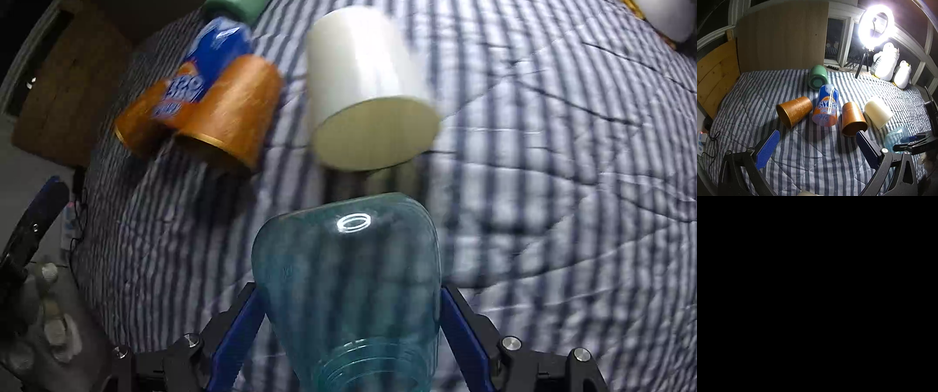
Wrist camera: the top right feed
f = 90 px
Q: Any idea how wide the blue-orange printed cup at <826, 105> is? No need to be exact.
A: 61 millimeters
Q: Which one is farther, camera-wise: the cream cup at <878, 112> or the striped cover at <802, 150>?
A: The cream cup
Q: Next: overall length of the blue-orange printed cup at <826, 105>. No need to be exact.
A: 131 millimeters
